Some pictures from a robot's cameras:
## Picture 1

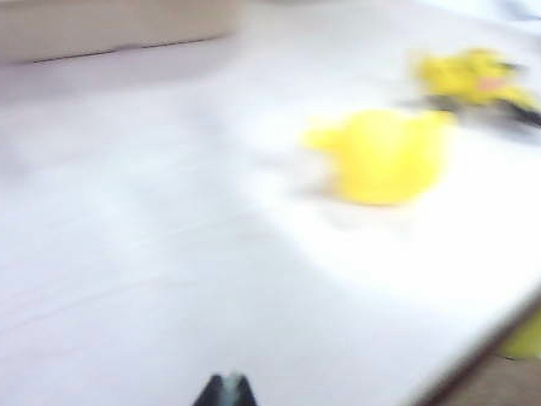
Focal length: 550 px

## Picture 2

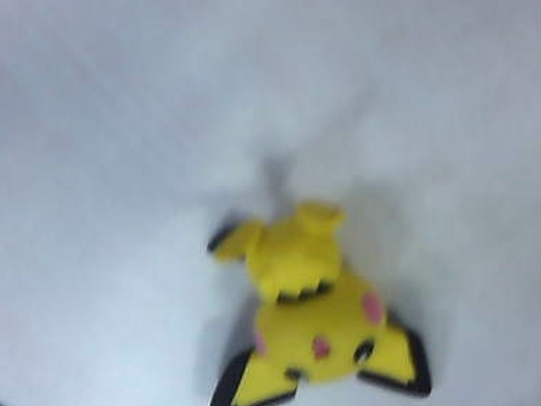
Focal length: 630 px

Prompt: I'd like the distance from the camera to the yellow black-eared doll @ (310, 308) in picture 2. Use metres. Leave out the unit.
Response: 0.155

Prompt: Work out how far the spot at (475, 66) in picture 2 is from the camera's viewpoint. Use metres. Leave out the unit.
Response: 0.153

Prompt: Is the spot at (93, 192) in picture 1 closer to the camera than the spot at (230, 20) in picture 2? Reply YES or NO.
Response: NO

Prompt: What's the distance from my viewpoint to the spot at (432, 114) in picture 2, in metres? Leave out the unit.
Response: 0.158

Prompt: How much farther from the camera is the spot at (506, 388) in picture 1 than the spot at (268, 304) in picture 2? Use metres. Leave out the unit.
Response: 0.799

